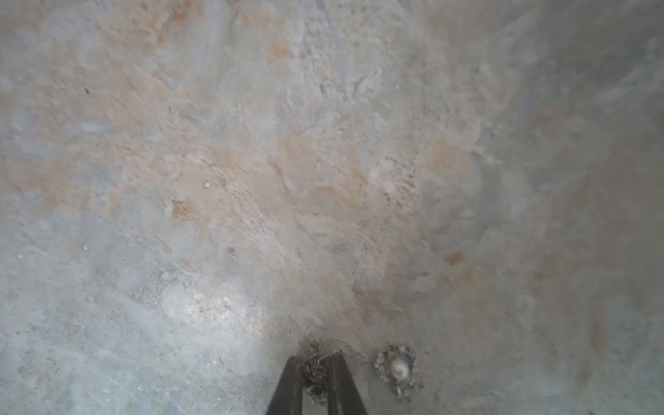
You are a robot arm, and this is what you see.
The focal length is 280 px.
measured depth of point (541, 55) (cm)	8.8
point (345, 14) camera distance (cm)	8.8
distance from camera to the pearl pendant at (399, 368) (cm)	9.8
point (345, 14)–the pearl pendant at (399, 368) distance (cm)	11.2
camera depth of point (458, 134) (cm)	9.0
